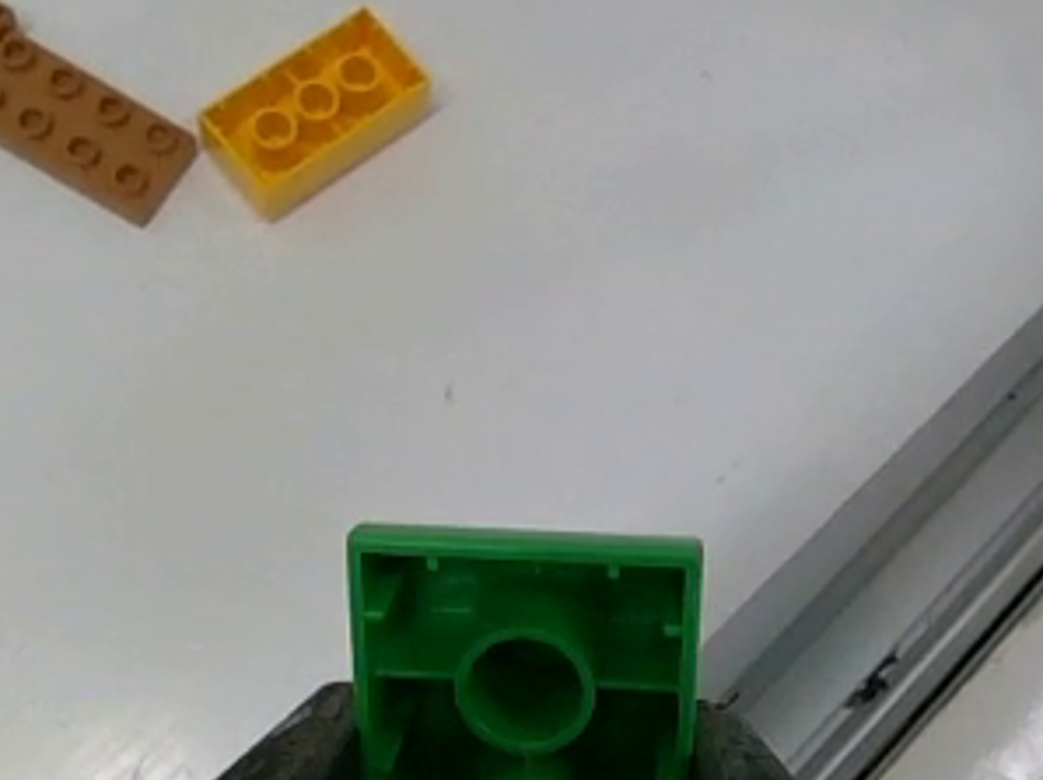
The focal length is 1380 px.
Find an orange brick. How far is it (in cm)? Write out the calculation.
Position in the image: (320, 99)
Edges: (281, 60), (351, 165)
Size in the image = sqrt((351 - 281)**2 + (165 - 60)**2) = 126 px
Actual size ~ 3.6 cm
Distance = focal length * actual size / size in the image = 1380 * 3.6 / 126 = 39.4 cm
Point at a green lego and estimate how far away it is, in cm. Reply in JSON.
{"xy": [523, 753], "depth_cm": 12.9}
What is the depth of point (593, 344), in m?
0.434
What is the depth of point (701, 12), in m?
0.467
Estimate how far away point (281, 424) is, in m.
0.407
